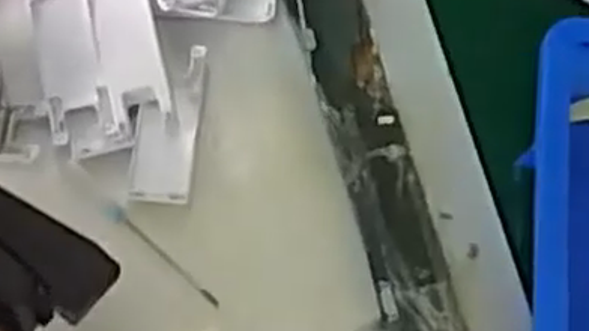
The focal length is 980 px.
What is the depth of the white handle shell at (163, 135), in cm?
60.8
